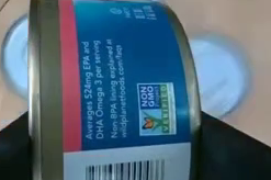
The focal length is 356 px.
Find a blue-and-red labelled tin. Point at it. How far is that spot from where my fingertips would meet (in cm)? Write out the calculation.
Where the fingertips would meet: pixel (116, 128), depth ≈ 11.0 cm
Blue-and-red labelled tin: pixel (112, 123), depth ≈ 8.5 cm
Ahead = object depth - fingertip depth = 8.5 - 11.0 = -2.5 cm
Right of the fingertips ≈ -0.3 cm
Down from the fingertips ≈ -0.6 cm
Straight-line distance = √(ahead² + right² + down²) = √((-2.5)² + (-0.3)² + (-0.6)²) = 2.6 cm
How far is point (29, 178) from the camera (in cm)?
7.9
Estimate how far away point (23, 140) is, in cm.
8.1
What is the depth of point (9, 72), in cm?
32.1
